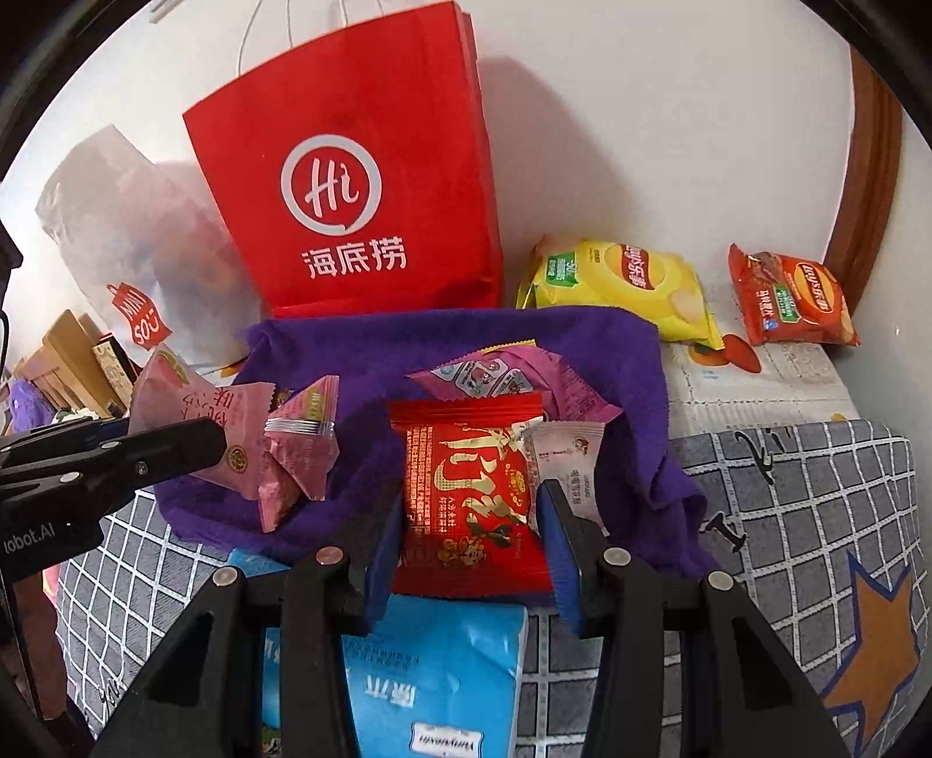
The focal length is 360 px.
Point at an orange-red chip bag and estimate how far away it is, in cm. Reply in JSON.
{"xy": [470, 543], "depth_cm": 10.0}
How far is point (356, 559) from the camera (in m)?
0.075
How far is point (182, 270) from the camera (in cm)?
24.4
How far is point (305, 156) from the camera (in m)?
0.195
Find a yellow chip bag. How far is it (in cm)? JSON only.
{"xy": [571, 272], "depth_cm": 28.9}
